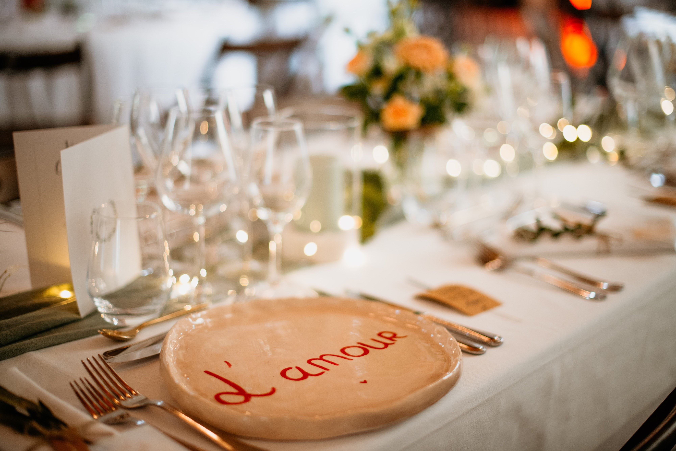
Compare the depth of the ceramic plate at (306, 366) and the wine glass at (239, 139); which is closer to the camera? ceramic plate
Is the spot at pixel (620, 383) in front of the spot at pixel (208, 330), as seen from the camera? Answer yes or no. no
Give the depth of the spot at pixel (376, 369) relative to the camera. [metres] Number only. 0.642
